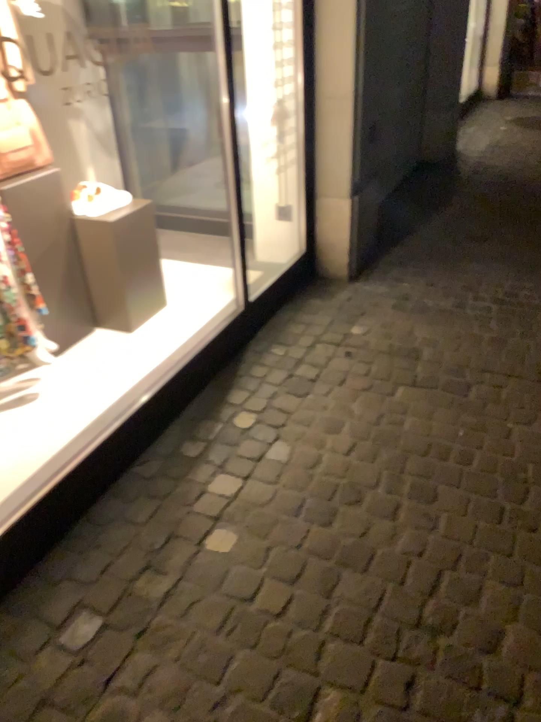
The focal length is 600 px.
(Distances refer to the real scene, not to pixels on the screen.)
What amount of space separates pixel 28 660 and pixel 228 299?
1.53 metres

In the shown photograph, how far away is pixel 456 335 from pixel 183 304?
124 cm

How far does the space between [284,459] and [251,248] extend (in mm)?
1229

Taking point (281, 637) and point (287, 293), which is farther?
point (287, 293)

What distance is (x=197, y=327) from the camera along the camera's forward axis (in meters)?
2.56

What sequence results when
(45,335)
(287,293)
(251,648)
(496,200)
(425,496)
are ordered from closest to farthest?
(251,648) < (425,496) < (45,335) < (287,293) < (496,200)

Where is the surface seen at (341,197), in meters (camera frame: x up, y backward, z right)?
(0.76, -2.97, 0.35)

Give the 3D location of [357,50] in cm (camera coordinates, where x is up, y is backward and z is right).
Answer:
(138, -276, 41)

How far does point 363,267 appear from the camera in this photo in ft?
10.8

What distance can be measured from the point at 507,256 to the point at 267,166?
1.42m

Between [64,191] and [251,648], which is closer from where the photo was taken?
[251,648]

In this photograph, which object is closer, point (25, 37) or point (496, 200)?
point (25, 37)

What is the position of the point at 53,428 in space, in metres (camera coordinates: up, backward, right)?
(-0.25, -2.03, -0.73)

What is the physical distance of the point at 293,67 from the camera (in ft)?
8.89

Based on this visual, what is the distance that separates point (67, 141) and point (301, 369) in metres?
2.04

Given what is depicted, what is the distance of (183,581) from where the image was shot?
1.57 m

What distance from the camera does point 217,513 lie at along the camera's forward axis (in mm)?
1771

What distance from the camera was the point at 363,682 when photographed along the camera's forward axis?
4.38ft

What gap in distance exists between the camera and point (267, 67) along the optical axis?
2734 mm

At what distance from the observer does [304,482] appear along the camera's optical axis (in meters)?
1.88

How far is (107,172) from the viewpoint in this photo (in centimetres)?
358

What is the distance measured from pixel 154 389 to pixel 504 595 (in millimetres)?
1226

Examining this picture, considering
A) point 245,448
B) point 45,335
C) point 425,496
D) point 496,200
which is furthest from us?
point 496,200
